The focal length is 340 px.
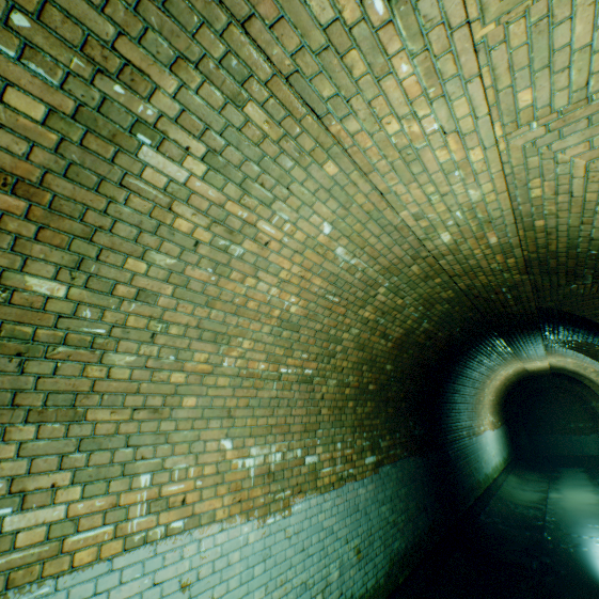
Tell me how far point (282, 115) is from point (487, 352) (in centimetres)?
981

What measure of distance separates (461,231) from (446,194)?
2.29ft

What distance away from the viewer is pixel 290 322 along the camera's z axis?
3.54 meters

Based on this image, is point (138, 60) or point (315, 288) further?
point (315, 288)

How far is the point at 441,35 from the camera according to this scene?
5.35 ft

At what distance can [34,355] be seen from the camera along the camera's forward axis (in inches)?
76.9

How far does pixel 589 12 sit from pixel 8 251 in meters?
3.11

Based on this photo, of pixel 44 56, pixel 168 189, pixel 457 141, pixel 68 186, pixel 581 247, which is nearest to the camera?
pixel 44 56

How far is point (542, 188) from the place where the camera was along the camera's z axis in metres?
2.89

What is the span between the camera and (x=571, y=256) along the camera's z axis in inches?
159

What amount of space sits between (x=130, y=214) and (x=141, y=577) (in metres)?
2.41

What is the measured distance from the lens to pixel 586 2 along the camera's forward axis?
1.65 meters

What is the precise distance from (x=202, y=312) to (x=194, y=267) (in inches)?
15.6

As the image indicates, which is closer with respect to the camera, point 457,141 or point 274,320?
point 457,141

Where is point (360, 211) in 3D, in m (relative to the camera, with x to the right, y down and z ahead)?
(0.53, -0.76, 3.00)

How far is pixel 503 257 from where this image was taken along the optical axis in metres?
3.96

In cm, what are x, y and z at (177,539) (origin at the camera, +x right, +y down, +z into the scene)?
(-92, 182, 253)

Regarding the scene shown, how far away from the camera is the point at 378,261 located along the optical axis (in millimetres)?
3744

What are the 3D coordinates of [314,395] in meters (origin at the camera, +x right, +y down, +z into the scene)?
(0.19, 1.20, 4.21)

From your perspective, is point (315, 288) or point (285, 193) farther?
point (315, 288)

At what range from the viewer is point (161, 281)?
94.2 inches

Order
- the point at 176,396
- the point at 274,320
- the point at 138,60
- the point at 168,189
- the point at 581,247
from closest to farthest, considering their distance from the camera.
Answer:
the point at 138,60 < the point at 168,189 < the point at 176,396 < the point at 274,320 < the point at 581,247

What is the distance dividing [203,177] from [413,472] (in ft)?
21.8
